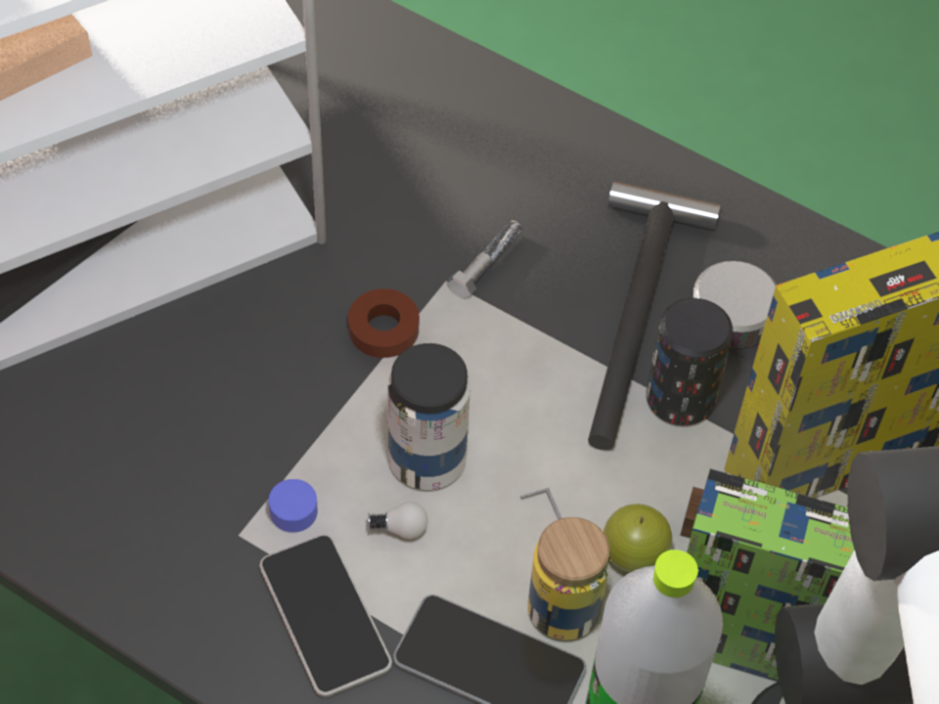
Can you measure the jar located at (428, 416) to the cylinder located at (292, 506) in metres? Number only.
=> 0.16
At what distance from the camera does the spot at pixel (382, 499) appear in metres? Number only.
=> 1.69
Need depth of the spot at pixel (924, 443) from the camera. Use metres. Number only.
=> 1.71
